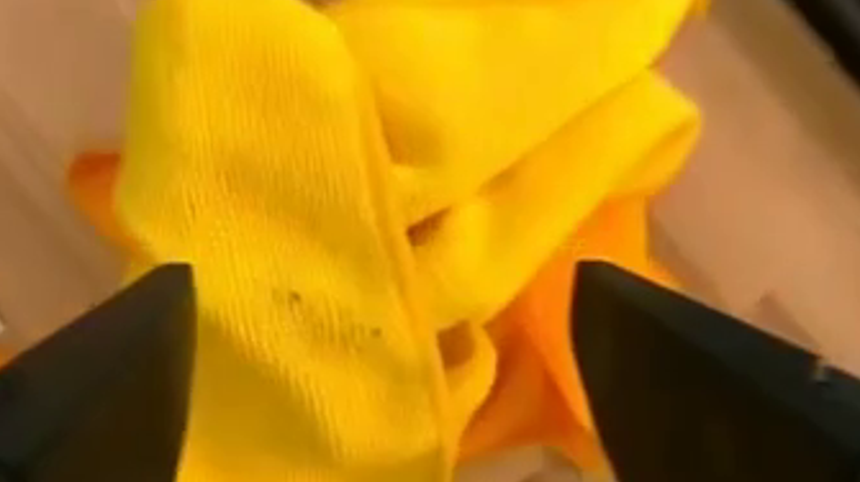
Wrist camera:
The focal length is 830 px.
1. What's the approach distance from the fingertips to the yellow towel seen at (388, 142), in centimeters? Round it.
9 centimeters forward.
